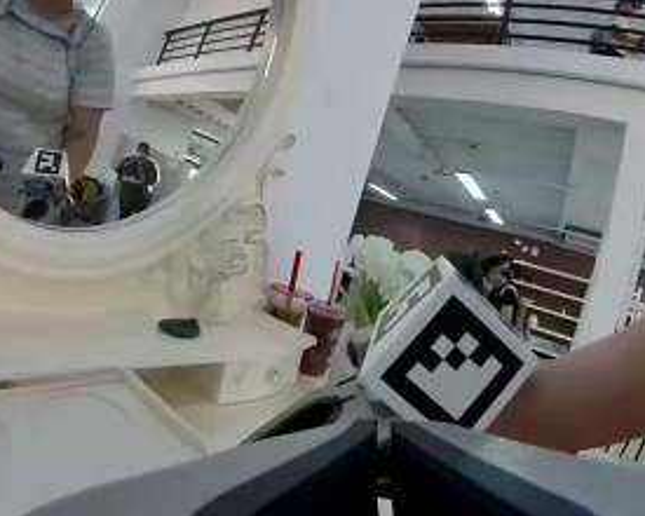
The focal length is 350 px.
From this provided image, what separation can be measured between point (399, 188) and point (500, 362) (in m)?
4.529

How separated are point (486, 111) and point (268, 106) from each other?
2.703m

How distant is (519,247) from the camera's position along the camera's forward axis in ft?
12.801

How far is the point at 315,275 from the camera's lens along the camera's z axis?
0.840m

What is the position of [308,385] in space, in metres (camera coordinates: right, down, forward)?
(-0.029, 0.231, 0.626)

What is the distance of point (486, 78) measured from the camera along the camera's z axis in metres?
2.425

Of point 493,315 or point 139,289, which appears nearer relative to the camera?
point 493,315

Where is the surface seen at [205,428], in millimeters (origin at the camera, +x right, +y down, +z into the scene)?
(-152, 212, 423)

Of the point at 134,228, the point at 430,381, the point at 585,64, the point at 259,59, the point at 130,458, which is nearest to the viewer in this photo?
the point at 430,381

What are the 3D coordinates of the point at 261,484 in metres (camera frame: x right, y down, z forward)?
(-0.015, 0.050, 0.072)

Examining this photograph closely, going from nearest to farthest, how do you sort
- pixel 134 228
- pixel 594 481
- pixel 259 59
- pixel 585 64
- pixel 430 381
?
pixel 594 481
pixel 430 381
pixel 134 228
pixel 259 59
pixel 585 64

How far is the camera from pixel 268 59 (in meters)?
0.536

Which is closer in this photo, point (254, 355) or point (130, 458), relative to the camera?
point (130, 458)

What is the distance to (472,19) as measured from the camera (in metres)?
2.706

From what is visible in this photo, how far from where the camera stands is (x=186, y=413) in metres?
0.441

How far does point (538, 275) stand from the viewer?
12.334 feet

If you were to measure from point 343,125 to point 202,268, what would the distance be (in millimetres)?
452

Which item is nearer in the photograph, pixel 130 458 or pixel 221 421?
pixel 130 458

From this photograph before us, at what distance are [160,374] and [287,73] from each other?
50.3 centimetres

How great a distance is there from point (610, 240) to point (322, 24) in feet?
7.389

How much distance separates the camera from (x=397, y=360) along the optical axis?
153 mm

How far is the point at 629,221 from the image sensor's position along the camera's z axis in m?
1.752

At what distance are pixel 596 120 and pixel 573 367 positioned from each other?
2.732m
